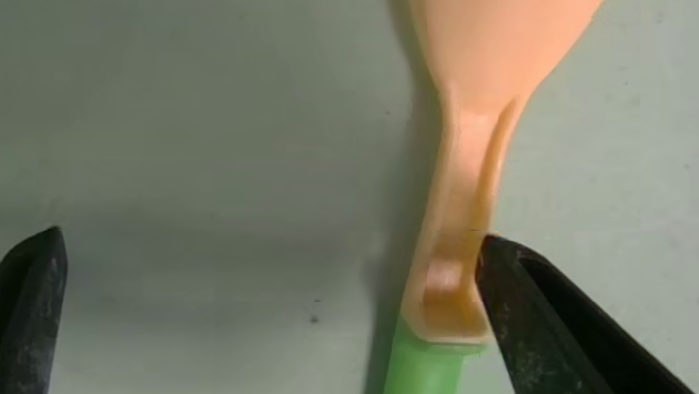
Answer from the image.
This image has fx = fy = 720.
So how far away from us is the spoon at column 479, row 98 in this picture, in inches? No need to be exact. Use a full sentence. From where the picture was taken, the spoon at column 479, row 98 is about 5 inches away.
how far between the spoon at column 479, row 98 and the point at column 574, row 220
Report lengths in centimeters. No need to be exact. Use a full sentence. Measured point to point, the spoon at column 479, row 98 and the point at column 574, row 220 are 3 centimeters apart.
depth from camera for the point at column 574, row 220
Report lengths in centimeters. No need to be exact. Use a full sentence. From the lens, the point at column 574, row 220 is about 15 centimeters away.
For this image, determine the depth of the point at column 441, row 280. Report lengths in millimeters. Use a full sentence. Seen from the camera, the point at column 441, row 280 lies at a depth of 138 millimeters.
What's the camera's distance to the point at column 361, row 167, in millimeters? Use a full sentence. The range from the camera to the point at column 361, row 167 is 135 millimeters.
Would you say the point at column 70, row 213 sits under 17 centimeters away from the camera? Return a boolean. true
